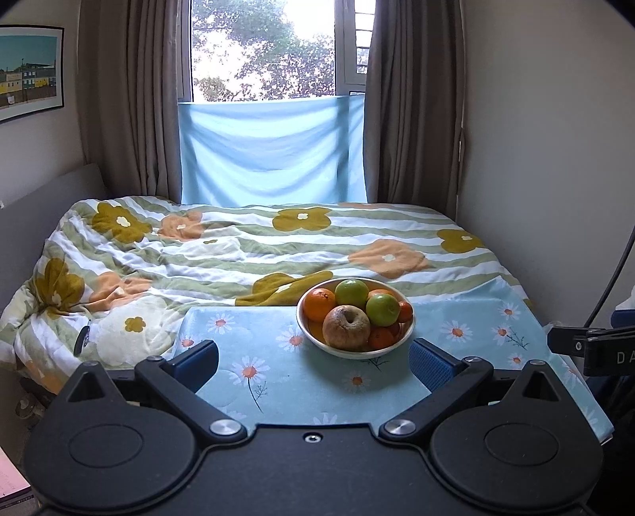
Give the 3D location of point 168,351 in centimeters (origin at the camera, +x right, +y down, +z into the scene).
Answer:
(-38.0, 19.8, 69.2)

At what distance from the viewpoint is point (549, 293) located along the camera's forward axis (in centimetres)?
87.0

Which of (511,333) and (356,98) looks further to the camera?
(356,98)

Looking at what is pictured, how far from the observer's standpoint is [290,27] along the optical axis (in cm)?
124.7

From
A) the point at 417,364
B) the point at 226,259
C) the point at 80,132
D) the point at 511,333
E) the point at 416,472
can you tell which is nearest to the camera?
the point at 416,472

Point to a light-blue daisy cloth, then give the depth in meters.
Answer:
(278,373), 0.424 meters

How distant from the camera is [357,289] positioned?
1.543 feet

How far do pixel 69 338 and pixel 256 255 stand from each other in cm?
74.9

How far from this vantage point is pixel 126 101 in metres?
1.182

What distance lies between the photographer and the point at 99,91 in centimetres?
109.4

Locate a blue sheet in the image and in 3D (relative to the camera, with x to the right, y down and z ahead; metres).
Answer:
(270,154), at (-0.253, -0.705, 1.625)

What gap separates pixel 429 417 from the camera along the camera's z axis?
0.064m

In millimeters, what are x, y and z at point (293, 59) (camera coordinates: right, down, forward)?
(-114, -1238, 1367)

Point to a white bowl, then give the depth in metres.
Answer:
(313,337), 0.438 metres

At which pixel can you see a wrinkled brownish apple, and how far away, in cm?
[346,327], 41.5 cm

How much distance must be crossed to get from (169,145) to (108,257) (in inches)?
31.84

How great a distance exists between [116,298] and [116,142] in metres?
1.050

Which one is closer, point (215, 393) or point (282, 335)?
point (215, 393)

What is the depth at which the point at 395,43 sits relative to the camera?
1146 millimetres

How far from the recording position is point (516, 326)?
1.574 ft

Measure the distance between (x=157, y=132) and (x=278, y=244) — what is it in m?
1.017
